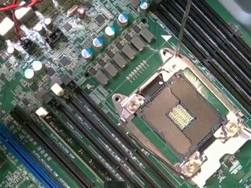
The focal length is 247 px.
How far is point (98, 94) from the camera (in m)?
0.208
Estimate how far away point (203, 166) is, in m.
0.199
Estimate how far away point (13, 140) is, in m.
0.199
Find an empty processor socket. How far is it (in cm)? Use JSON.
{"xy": [183, 115], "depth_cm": 20.9}
